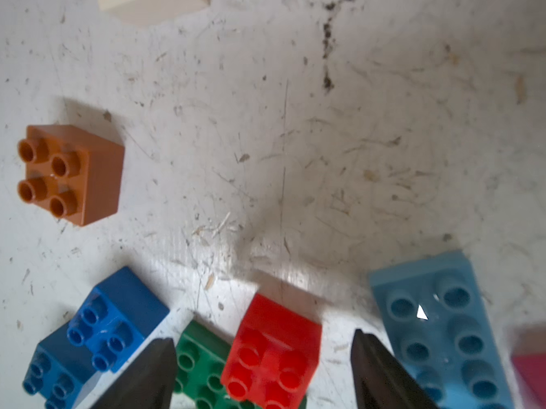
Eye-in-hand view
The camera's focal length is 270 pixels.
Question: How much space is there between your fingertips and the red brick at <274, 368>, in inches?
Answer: 0.6 inches.

